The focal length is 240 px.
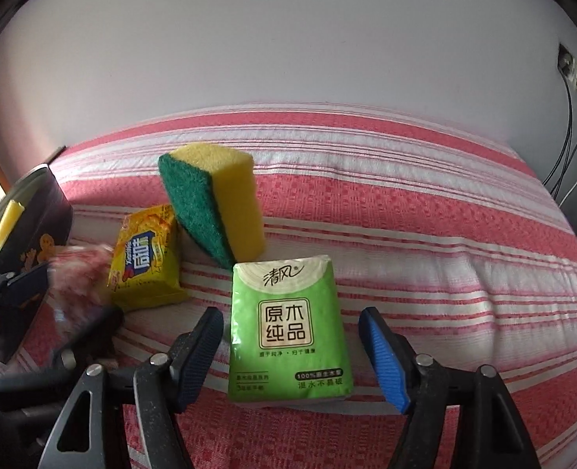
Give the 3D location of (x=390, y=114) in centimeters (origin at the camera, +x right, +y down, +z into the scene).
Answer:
(14.0, -16.7, 28.5)

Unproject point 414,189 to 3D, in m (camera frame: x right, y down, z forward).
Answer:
(0.106, -0.039, 0.183)

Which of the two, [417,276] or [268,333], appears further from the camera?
[417,276]

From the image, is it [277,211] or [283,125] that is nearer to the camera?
[277,211]

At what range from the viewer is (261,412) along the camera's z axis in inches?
3.47

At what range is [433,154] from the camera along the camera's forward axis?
0.726 ft

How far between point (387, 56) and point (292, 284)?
324mm

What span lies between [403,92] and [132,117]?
465 mm

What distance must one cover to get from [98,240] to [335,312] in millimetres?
197

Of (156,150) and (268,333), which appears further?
(156,150)

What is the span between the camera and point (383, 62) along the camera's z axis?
0.247 meters

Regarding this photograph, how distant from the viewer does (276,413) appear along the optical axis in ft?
0.288

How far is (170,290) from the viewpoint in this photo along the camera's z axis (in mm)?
122

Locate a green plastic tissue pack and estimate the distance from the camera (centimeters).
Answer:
[287, 330], 9.0 centimeters

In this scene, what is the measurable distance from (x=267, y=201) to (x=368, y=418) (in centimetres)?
15.4

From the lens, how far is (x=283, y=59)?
27.0 cm

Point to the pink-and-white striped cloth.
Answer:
(444, 220)

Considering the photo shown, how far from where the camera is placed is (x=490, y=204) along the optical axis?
17.1 cm

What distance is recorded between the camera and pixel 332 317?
93 mm

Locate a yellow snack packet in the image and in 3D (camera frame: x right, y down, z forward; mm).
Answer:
(146,260), at (-83, 14, 123)
